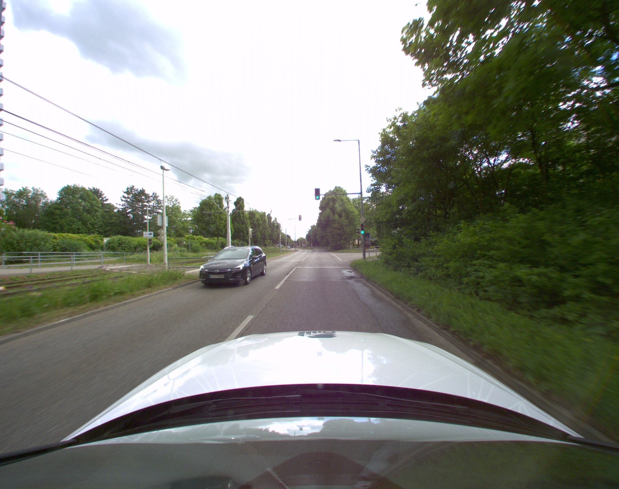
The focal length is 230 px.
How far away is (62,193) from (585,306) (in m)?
98.1

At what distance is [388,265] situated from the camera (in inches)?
433

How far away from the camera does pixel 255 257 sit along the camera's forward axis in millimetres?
10067

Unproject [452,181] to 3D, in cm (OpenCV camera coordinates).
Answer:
(581, -255, 971)

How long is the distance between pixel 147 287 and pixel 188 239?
37851 mm

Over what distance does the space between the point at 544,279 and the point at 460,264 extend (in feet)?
6.96

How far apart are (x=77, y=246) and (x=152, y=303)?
21984mm

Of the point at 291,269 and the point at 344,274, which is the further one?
the point at 291,269

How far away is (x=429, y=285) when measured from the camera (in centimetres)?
639

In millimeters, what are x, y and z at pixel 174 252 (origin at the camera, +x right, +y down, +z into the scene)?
(-15647, 1003, 25982)

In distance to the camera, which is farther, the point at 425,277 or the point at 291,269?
the point at 291,269

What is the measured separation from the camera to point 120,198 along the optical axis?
2885 inches

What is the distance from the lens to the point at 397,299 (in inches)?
235

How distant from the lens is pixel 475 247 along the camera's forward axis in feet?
17.8

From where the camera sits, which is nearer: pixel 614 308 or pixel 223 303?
pixel 614 308

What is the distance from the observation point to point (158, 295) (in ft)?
23.5

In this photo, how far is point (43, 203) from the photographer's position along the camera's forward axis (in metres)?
67.0

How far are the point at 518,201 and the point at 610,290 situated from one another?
9.16 m

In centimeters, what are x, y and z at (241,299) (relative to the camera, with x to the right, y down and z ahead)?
(-202, 155, 650)

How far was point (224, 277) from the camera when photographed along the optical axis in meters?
8.63

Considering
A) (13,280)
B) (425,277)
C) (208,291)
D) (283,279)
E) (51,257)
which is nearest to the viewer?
(208,291)

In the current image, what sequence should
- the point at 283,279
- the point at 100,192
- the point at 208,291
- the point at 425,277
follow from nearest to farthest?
1. the point at 208,291
2. the point at 425,277
3. the point at 283,279
4. the point at 100,192

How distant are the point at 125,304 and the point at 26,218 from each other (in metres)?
95.9
